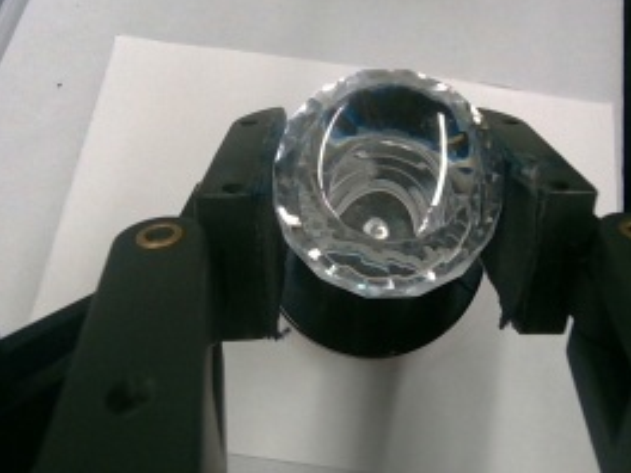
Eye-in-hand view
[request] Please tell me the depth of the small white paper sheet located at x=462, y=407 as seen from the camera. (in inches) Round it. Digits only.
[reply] 5
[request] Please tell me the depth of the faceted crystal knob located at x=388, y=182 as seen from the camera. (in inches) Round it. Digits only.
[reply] 4
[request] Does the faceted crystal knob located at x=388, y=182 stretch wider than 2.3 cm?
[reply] yep
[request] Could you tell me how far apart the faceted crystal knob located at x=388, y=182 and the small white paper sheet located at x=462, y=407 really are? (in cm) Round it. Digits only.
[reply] 7
